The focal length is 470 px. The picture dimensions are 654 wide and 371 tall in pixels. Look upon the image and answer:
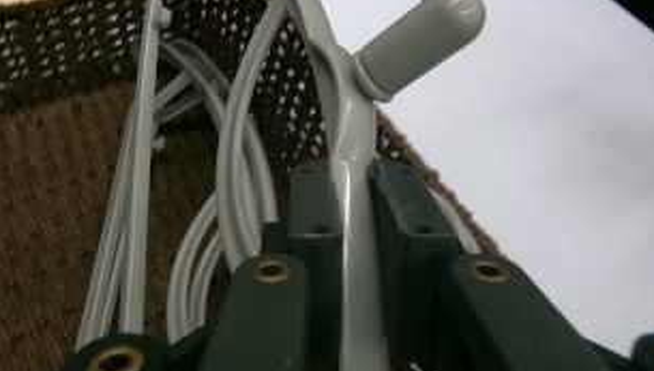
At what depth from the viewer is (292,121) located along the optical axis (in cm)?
28.7

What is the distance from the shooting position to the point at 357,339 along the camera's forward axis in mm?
85

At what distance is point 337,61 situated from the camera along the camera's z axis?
11.8 cm

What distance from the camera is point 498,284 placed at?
0.221 feet

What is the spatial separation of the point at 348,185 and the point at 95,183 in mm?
240

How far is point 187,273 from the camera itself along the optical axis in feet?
0.815

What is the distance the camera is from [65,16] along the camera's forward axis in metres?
0.283

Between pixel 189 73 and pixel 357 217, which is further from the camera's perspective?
pixel 189 73

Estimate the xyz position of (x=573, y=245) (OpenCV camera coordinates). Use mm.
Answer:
(199, 48, 383)

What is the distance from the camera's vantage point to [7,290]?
23.6cm

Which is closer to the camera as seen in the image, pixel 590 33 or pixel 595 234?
pixel 595 234

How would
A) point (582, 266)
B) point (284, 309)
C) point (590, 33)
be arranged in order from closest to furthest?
point (284, 309) < point (582, 266) < point (590, 33)

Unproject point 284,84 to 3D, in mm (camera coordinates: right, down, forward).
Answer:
(-26, -61, 280)

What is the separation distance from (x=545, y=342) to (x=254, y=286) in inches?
1.49

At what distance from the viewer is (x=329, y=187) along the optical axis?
0.295ft

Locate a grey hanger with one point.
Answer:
(346, 110)

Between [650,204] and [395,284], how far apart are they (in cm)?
46.6
